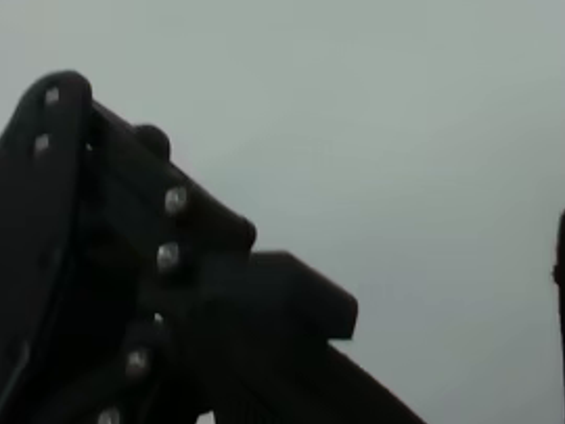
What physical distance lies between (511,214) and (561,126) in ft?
0.142

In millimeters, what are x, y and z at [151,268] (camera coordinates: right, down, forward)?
(-20, 9, 194)

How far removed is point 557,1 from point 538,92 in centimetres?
5.0

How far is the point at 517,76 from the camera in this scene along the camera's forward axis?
503 millimetres

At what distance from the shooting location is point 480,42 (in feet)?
1.712

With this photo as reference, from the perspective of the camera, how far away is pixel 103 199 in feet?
0.671

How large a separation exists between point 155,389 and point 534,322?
0.271m

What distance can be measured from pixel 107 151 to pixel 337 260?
0.918 ft

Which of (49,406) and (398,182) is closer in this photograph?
(49,406)

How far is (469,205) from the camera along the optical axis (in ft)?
1.556

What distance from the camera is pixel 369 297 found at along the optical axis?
466 millimetres

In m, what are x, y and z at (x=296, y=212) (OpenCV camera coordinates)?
(0.005, 0.000, 0.503)

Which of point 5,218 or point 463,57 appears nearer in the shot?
point 5,218

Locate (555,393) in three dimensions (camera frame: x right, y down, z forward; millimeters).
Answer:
(89, 59, 417)

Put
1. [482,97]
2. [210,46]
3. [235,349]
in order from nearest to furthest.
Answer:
[235,349]
[482,97]
[210,46]

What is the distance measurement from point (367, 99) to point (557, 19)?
0.278 ft

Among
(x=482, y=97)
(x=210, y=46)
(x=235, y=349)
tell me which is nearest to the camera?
(x=235, y=349)

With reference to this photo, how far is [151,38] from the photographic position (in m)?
0.601

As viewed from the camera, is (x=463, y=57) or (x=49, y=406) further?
(x=463, y=57)

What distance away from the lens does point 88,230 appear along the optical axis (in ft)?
0.664

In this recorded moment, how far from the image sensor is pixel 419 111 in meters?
0.512

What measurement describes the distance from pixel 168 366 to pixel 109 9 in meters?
0.462

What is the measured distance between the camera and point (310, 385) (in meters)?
0.172
